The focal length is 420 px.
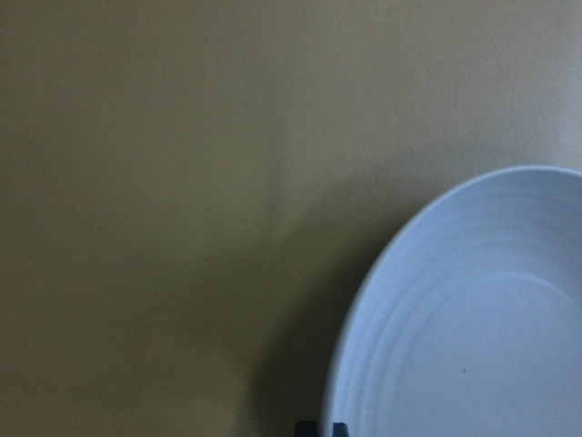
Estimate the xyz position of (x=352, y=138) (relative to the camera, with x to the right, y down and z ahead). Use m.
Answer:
(0.026, -0.035, 0.182)

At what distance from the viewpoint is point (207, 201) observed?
0.16 meters

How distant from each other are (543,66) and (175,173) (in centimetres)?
18.8

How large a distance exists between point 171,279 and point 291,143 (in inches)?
2.83

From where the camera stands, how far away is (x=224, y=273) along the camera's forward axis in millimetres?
166

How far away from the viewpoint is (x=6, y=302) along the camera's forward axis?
144mm

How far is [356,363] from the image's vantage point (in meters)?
0.17

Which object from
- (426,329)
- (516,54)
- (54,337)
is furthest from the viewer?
(516,54)

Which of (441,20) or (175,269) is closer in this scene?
(175,269)

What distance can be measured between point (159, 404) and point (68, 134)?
10.4 cm

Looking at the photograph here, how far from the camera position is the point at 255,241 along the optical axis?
16.9cm

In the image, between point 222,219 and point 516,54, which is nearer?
point 222,219

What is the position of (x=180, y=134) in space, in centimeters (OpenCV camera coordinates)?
(-4.2, -3.3, 16.1)

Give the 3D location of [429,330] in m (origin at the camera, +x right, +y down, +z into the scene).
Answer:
(0.061, 0.048, 0.187)

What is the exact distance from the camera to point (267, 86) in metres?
0.17

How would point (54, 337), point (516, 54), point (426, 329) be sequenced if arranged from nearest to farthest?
point (54, 337)
point (426, 329)
point (516, 54)

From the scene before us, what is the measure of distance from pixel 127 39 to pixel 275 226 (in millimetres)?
89

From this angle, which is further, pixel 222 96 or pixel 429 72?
pixel 429 72

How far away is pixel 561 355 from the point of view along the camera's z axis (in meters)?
0.21

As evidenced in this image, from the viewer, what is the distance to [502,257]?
0.653 feet

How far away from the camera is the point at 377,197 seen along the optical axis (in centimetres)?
18.5

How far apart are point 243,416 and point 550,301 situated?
15.9cm

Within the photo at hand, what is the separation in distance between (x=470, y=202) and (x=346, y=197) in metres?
0.05
